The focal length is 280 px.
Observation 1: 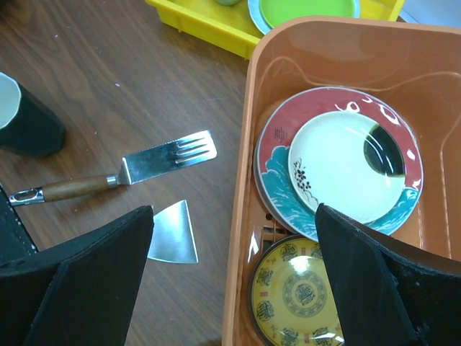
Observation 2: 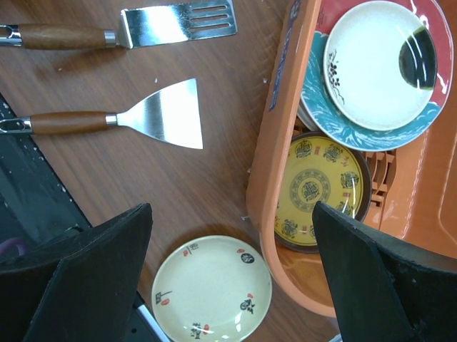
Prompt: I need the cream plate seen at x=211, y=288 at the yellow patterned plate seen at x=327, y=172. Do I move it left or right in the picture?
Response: right

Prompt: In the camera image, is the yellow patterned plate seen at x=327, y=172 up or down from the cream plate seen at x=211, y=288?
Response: up

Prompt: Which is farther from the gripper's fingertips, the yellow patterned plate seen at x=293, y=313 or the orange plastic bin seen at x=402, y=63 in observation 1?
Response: orange plastic bin

